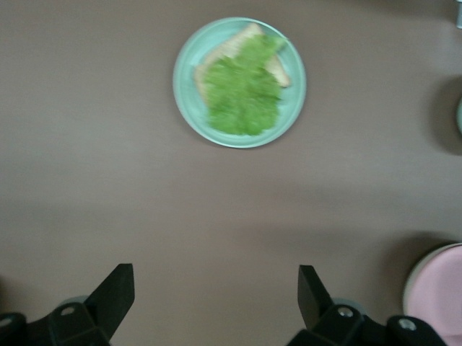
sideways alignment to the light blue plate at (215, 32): 0.7 inches to the left
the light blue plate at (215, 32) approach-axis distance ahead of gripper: 11.2 inches
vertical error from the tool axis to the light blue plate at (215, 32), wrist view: 10.2 inches up
